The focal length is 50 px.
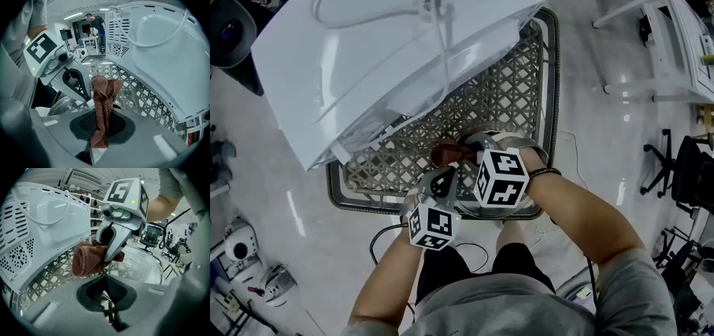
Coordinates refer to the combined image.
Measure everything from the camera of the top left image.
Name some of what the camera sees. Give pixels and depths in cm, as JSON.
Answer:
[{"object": "soft cloth", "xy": [104, 95], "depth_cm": 8.9}]

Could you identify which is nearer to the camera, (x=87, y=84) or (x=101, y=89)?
(x=101, y=89)

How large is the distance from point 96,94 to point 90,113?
0.036 m

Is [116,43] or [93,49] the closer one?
[116,43]

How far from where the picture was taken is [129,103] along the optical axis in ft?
0.483

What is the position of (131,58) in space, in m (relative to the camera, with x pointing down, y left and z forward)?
(-0.085, -0.090, 0.148)

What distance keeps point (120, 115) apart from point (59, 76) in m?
0.146

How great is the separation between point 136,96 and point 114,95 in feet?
0.398

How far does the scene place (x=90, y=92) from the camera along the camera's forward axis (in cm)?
13.2

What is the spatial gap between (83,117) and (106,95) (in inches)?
2.11

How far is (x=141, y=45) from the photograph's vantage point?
78mm

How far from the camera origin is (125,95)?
0.167 m

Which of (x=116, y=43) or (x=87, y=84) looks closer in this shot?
(x=87, y=84)

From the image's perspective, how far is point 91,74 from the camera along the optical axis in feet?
0.767

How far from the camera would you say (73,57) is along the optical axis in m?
0.105

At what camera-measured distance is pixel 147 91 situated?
0.549 ft

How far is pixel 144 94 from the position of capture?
0.160 meters

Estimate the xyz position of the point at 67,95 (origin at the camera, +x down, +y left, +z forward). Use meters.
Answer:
(0.046, 0.137, 0.152)
